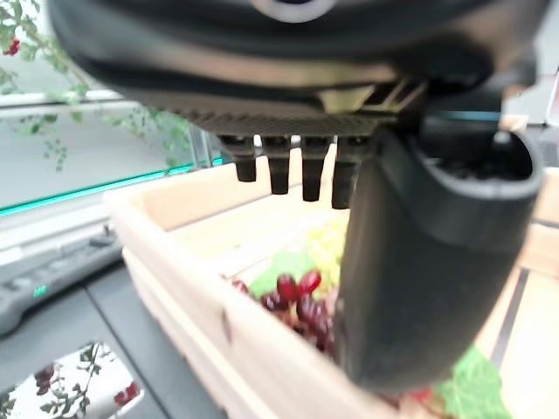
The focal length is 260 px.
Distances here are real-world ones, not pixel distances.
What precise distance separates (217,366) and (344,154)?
5.08 inches

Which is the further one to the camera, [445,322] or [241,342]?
[241,342]

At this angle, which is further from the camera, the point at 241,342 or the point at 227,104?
the point at 241,342

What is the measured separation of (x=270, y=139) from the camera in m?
0.102

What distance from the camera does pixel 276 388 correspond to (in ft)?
0.374

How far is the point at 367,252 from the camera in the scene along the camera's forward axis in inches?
2.71

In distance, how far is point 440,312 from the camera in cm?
6.3

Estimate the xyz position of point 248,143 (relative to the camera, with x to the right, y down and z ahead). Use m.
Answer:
(-0.018, -0.032, 0.112)

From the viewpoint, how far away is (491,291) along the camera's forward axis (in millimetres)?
61

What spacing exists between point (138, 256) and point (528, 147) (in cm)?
22.5

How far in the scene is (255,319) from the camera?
0.111m

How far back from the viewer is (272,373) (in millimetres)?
110

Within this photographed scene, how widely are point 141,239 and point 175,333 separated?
0.222 ft

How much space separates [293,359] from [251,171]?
91 millimetres

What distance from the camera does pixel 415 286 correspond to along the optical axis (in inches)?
2.43

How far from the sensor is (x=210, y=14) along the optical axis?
0.136 feet

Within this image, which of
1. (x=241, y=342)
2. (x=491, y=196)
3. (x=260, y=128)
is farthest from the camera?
(x=241, y=342)

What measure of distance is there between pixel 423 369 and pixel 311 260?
0.225 m

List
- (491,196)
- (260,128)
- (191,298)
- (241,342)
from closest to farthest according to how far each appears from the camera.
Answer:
(491,196) → (260,128) → (241,342) → (191,298)

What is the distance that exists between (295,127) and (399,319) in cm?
6.0

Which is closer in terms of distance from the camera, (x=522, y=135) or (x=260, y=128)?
(x=522, y=135)

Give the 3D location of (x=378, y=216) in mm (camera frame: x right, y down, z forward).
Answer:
(21, 0, 63)

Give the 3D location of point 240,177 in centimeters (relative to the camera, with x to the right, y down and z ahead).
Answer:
(-2.8, -2.2, 14.3)
